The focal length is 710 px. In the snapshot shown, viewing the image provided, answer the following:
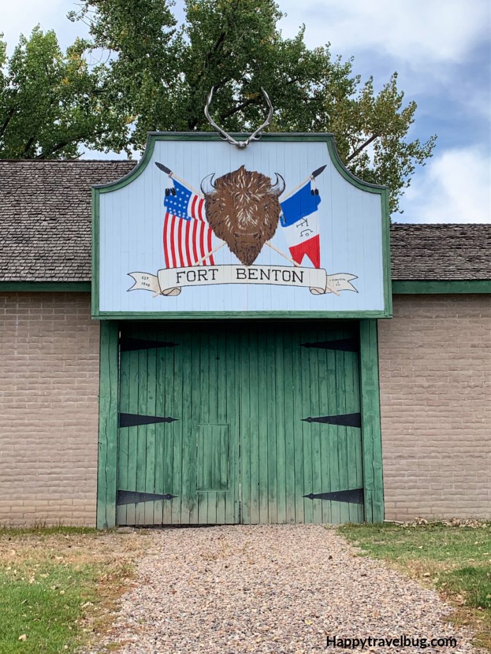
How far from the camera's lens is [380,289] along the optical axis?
9141mm

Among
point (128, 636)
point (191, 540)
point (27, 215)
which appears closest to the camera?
point (128, 636)

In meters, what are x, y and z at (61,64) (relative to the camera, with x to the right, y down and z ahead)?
(-6.31, -9.02, 24.55)

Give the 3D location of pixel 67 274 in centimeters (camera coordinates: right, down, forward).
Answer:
(-233, -68, 937)

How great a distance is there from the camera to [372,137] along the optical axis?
23.8 meters

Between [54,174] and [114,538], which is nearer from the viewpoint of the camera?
[114,538]

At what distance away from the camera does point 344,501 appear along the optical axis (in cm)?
957

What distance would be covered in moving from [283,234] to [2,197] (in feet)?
16.2

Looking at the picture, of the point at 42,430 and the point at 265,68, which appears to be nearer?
the point at 42,430

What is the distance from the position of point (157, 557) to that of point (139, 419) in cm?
255

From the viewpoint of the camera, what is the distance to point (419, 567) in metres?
6.48

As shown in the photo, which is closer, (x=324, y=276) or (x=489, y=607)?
(x=489, y=607)

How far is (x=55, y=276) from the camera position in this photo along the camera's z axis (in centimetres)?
934

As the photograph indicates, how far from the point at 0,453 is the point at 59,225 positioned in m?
3.39

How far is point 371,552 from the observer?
7.39 metres

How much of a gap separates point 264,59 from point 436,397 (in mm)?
17933

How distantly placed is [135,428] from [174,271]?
2.21 metres

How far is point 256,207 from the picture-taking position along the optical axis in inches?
362

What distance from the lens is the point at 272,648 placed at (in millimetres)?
4566

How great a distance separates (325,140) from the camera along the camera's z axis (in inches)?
370

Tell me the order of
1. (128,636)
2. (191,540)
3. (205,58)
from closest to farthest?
(128,636) → (191,540) → (205,58)

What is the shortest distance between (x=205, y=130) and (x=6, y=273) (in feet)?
50.6

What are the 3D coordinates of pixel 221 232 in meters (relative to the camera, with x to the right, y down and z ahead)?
(-0.31, -1.20, 9.09)
